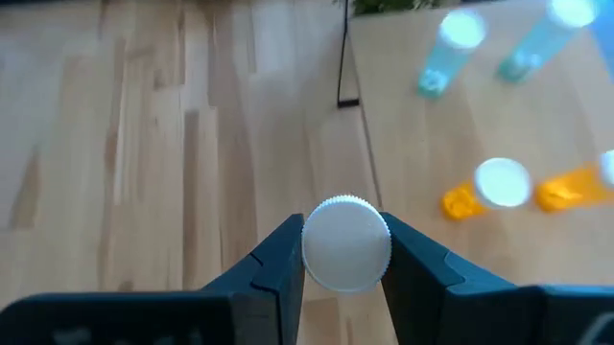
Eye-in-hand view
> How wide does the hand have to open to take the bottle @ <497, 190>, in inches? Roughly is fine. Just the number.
1
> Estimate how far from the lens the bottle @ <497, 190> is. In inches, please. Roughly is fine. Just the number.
6
